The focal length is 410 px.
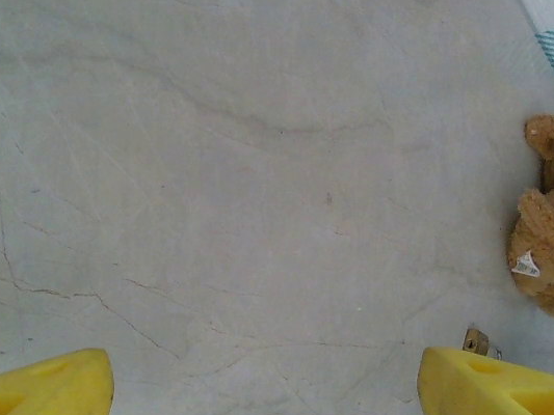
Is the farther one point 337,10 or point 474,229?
point 474,229

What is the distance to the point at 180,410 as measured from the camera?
0.22 meters

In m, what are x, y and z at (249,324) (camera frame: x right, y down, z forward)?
(-0.017, 0.073, 0.253)

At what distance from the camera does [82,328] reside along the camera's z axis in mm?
191

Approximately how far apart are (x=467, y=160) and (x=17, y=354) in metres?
0.41

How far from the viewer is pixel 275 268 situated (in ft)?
0.87

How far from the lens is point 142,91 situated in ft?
0.69

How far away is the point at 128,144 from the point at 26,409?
0.532ft

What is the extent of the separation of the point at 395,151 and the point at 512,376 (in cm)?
28.8

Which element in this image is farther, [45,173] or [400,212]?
[400,212]

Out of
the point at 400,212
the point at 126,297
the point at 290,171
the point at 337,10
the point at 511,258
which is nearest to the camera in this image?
the point at 126,297

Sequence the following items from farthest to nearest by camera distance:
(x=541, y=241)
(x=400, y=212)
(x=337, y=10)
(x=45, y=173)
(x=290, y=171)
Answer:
(x=541, y=241), (x=400, y=212), (x=337, y=10), (x=290, y=171), (x=45, y=173)

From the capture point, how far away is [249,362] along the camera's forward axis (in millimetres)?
252

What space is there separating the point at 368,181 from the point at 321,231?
0.06 metres

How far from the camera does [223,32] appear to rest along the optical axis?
0.24m

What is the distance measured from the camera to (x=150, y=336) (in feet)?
0.70

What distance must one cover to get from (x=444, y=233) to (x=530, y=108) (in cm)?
25.0

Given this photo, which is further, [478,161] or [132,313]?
[478,161]

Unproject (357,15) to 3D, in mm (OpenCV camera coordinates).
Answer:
(61, -148, 316)

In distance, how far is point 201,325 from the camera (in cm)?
23.1

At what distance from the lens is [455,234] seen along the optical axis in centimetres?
40.7

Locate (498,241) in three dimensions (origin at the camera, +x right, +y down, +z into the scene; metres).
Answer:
(0.248, 0.038, 0.463)

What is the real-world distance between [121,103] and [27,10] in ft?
0.18
